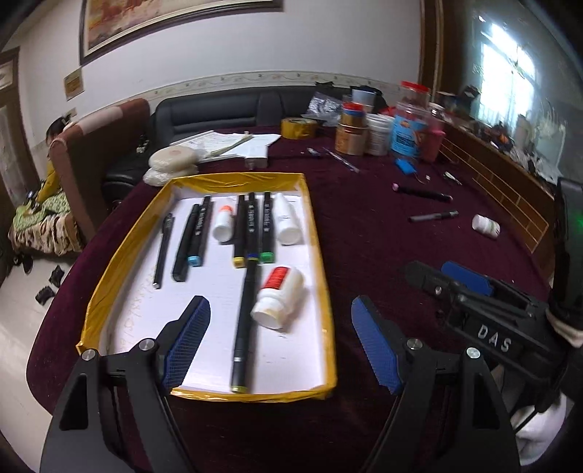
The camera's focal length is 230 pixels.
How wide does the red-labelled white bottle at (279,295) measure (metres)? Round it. approx. 0.04 metres
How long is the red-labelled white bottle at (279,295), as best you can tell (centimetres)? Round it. approx. 6 centimetres
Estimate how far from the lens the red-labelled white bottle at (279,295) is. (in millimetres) approx. 187 millimetres
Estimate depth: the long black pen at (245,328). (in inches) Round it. approx. 7 inches
